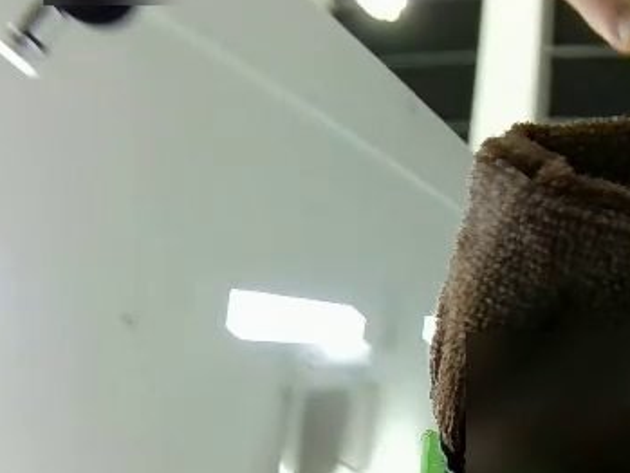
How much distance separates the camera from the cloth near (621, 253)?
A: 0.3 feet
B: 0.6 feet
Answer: A
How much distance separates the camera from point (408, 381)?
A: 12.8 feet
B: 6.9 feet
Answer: A
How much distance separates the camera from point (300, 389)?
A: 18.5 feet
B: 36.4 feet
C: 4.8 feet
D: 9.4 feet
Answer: D
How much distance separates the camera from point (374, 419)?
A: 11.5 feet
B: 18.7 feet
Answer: A
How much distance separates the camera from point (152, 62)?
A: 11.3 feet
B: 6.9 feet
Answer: B
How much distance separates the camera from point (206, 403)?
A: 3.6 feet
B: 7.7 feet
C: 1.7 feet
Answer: B
